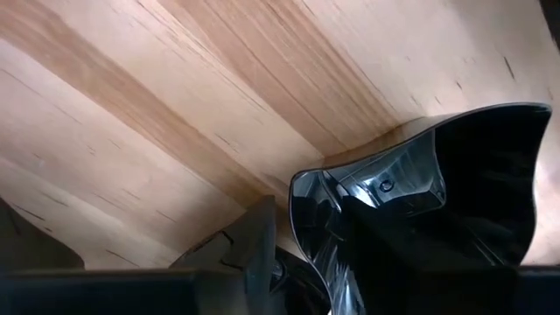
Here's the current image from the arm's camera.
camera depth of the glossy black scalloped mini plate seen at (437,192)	12 centimetres
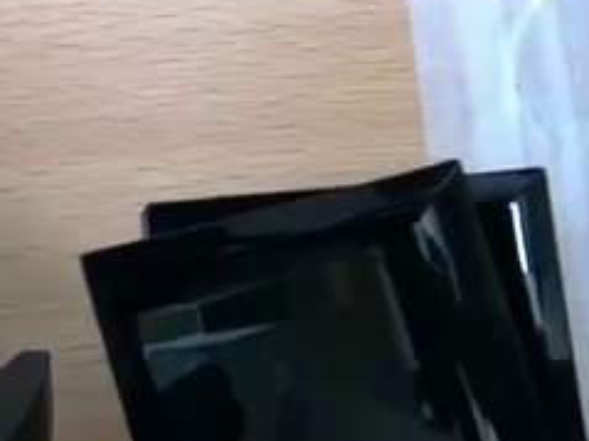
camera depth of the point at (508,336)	12 centimetres
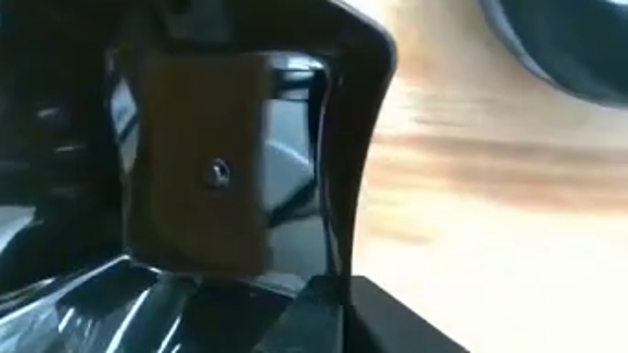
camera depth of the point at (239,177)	13 centimetres
